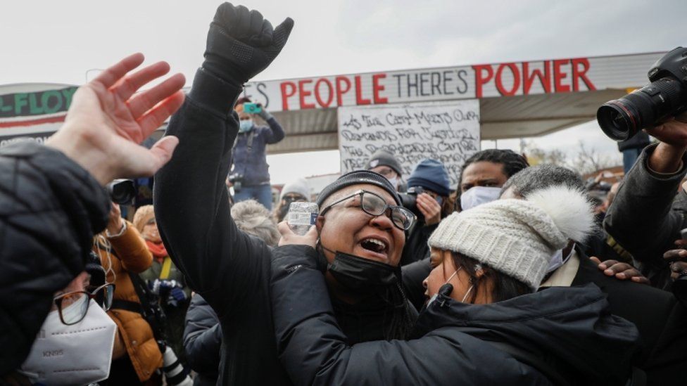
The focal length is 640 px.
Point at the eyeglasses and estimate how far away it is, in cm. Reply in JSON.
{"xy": [379, 209], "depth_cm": 110.5}
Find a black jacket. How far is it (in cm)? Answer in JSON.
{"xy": [448, 338], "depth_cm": 87.8}
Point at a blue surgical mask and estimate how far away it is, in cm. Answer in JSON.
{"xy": [478, 196], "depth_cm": 154.7}
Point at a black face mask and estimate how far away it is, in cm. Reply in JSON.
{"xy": [363, 274], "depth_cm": 99.7}
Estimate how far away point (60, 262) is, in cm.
53.5
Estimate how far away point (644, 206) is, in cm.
113.5
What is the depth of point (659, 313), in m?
1.00
